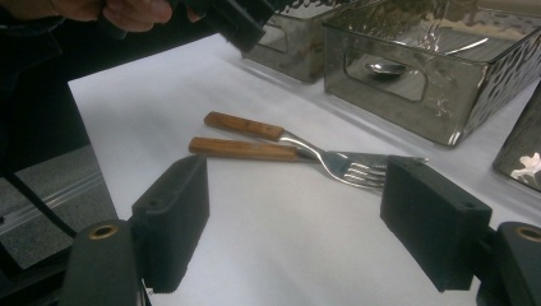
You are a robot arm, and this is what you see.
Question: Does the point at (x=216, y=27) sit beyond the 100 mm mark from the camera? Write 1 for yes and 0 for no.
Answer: 1

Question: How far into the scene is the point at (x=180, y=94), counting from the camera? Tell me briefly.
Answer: It's 356 mm away.

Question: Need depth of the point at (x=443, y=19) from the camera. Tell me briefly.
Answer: The point at (x=443, y=19) sits about 404 mm away.

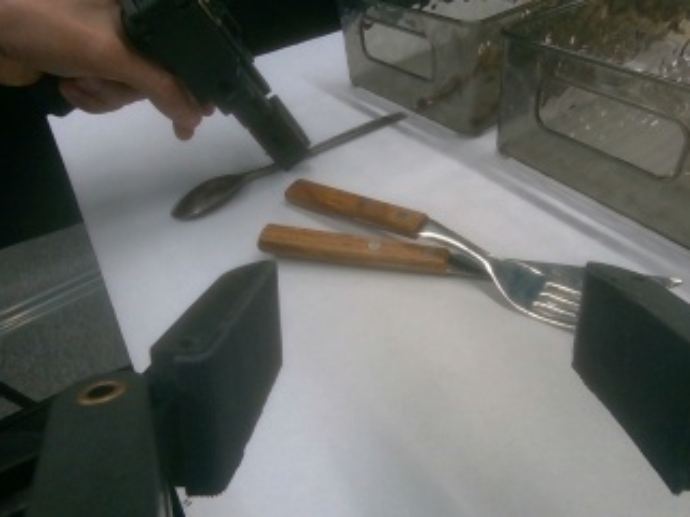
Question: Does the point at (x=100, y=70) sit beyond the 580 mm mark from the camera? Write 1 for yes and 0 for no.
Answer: 0

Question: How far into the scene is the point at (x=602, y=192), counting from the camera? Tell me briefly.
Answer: It's 242 mm away.

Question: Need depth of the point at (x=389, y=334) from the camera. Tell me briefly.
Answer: The point at (x=389, y=334) sits about 207 mm away.

